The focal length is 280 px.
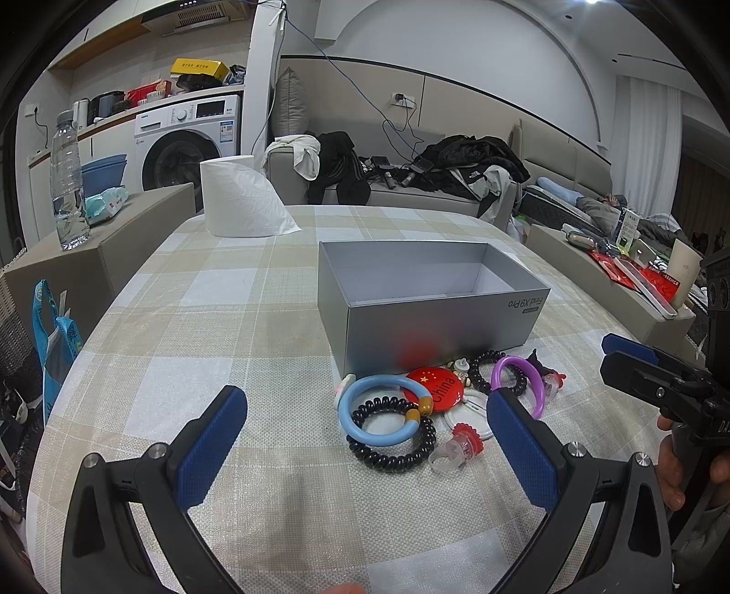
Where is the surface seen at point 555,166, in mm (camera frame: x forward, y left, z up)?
(1837, -1703, 1298)

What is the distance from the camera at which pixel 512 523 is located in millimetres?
105

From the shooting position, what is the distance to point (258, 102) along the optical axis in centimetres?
100.2

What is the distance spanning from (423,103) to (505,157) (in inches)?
28.83

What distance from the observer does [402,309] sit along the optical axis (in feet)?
0.539

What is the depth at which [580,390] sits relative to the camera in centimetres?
19.0

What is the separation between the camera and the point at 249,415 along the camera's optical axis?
6.04 inches

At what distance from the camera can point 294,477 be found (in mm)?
126

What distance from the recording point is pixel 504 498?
0.119 metres

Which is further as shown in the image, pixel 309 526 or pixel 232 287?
pixel 232 287

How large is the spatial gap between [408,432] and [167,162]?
1575mm

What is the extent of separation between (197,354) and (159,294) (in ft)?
0.385

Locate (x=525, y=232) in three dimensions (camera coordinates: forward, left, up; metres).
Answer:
(1.514, -1.011, 0.497)

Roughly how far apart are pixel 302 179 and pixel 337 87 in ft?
3.066

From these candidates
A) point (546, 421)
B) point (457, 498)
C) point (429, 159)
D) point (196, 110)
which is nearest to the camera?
point (457, 498)

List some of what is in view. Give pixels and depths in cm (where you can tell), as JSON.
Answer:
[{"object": "grey box", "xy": [433, 292]}, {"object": "tablecloth", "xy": [191, 328], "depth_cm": 20.9}, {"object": "black coil bracelet", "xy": [392, 461]}]

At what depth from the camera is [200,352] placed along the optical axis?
18.9 cm

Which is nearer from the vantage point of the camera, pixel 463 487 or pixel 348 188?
pixel 463 487
